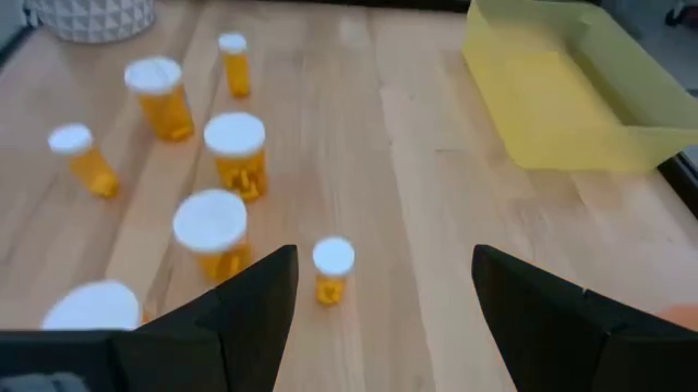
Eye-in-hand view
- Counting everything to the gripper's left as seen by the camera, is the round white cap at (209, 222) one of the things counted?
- Yes
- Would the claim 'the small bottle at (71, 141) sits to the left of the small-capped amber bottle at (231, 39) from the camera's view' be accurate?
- Yes
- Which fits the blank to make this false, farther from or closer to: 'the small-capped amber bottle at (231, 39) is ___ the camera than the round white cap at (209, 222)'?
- Closer to
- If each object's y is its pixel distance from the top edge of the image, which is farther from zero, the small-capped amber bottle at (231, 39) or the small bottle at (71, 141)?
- The small bottle
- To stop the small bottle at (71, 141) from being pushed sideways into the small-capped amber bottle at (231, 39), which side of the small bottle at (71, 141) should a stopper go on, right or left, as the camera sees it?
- Right
